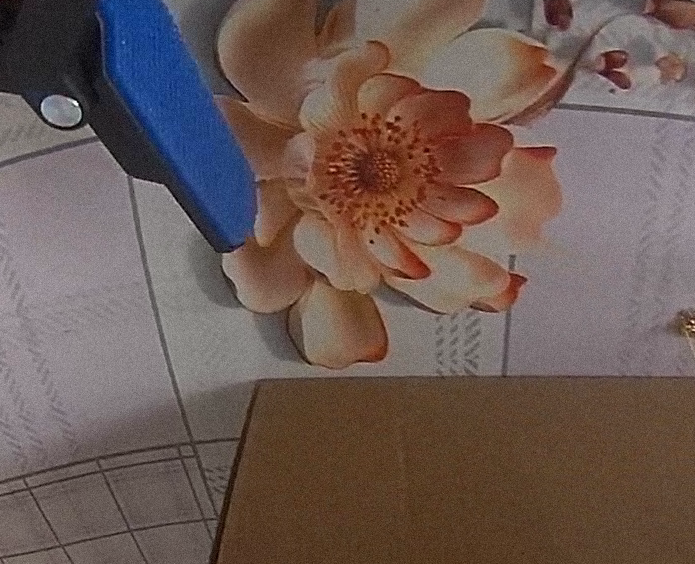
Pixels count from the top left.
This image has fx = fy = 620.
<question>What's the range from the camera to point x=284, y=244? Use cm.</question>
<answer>About 16.4 cm</answer>
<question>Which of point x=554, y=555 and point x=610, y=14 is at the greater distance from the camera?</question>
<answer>Point x=610, y=14</answer>
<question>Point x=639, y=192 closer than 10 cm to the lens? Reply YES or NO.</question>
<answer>NO</answer>
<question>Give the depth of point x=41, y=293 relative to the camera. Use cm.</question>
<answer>About 16.3 cm</answer>
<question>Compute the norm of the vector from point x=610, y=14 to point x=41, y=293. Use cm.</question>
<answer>About 16.5 cm</answer>
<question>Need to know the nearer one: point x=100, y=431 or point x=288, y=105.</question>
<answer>Point x=288, y=105</answer>
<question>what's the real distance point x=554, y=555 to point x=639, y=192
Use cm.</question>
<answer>About 9.8 cm</answer>
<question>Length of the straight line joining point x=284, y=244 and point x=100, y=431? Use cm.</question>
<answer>About 8.6 cm</answer>
